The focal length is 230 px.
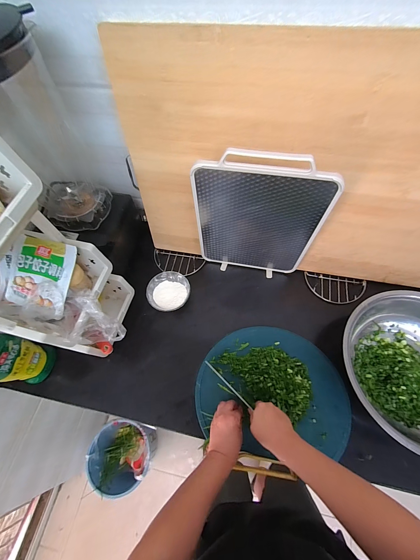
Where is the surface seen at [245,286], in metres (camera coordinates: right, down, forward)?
(0.108, 0.020, 0.705)

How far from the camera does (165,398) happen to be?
1.907 ft

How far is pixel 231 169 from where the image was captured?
1.388 feet

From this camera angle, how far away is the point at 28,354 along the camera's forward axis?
0.542 metres

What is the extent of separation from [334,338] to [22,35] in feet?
2.907

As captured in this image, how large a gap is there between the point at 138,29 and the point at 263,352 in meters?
0.680

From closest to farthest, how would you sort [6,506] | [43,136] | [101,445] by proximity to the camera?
[43,136], [6,506], [101,445]

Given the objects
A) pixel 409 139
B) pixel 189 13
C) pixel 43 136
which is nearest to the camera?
pixel 189 13

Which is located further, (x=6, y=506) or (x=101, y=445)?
(x=101, y=445)

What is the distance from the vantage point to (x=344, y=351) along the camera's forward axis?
515 mm

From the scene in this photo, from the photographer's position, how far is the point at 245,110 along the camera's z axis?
16.57 inches

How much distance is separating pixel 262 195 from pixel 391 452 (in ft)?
2.077

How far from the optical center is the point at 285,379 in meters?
0.552

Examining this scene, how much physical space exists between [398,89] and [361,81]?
5.8 cm

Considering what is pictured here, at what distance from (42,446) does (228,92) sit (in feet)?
3.801

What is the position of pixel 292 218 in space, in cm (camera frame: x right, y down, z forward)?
(18.0, -13.5, 50.4)

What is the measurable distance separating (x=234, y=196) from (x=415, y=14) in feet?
1.112

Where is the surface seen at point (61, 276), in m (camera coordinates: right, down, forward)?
(-0.300, -0.006, 0.465)

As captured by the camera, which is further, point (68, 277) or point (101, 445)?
point (101, 445)

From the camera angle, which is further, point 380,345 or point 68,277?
point 380,345

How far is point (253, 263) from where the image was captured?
0.716m

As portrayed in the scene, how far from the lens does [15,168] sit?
28.8 centimetres

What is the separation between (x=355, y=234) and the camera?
577mm
